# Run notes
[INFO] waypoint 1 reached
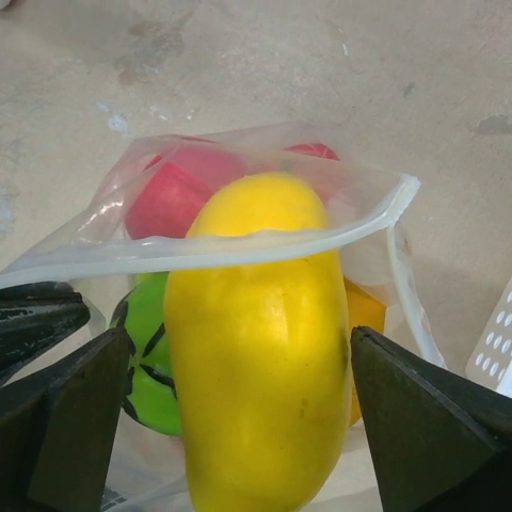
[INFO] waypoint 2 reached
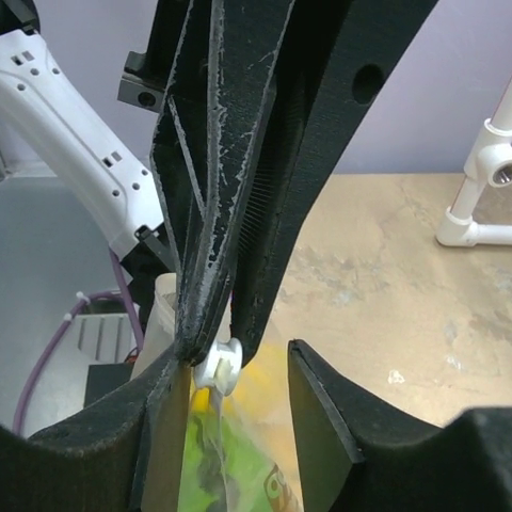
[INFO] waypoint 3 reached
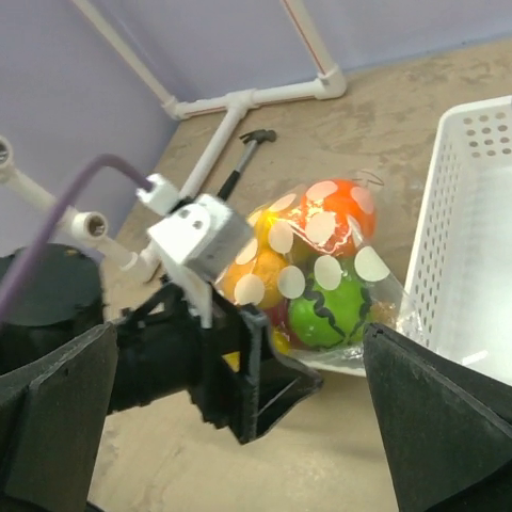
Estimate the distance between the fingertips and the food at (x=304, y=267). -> Roughly 26.9 cm
